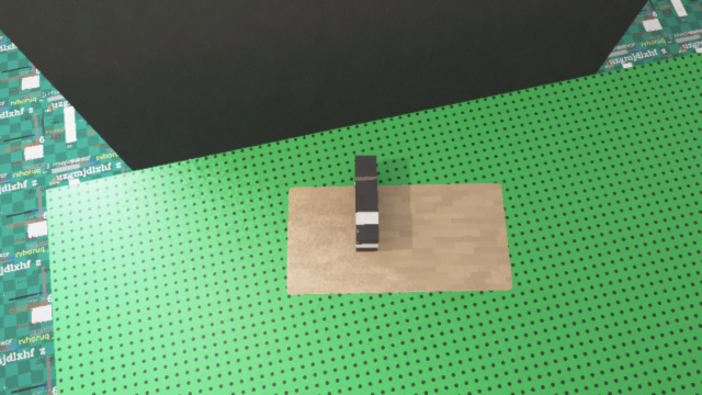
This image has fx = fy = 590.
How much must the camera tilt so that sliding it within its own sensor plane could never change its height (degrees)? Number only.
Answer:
20
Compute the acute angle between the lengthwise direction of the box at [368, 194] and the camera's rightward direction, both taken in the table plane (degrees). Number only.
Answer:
89
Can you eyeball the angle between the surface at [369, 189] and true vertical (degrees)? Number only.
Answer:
90
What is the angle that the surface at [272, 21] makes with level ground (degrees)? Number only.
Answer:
90
